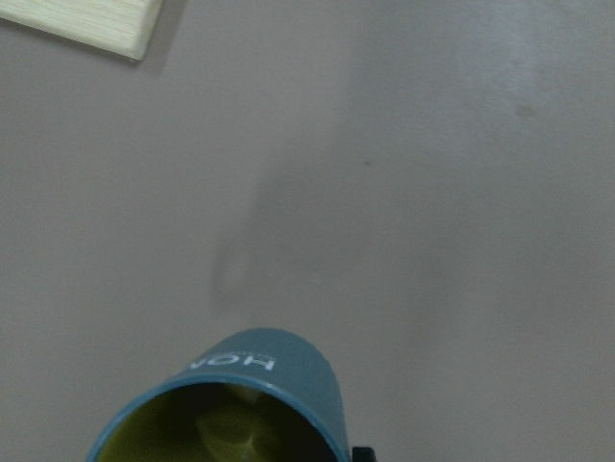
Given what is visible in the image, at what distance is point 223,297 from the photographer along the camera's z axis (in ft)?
1.097

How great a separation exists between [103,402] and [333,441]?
0.936 ft

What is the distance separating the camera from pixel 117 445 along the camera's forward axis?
13.9cm

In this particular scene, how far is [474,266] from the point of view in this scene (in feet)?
0.998

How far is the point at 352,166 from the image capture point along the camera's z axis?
0.323 m

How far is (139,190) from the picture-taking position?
351mm

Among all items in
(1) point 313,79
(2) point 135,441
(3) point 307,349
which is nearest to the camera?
(2) point 135,441

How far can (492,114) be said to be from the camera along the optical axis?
30.8 cm

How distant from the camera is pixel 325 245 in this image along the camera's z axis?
32.3cm

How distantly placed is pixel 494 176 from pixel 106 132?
29.9cm

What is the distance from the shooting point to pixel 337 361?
0.317 m

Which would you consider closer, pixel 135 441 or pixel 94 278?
pixel 135 441

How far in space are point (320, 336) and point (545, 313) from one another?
0.152 meters

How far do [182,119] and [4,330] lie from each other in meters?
0.228

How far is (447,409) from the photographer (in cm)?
30.2

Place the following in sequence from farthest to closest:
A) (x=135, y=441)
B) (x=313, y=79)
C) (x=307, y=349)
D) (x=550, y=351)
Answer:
(x=313, y=79)
(x=550, y=351)
(x=307, y=349)
(x=135, y=441)

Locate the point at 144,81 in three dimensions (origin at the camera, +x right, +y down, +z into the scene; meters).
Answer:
(-0.131, -0.119, 0.356)

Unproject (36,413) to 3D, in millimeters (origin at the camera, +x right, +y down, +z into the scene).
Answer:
(-218, 148, 356)

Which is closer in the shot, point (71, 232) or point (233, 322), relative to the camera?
point (233, 322)

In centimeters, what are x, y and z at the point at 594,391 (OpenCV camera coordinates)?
(18.5, 10.5, 28.7)

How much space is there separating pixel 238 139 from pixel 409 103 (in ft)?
0.424

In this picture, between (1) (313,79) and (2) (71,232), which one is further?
(2) (71,232)

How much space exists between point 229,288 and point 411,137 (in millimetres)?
174
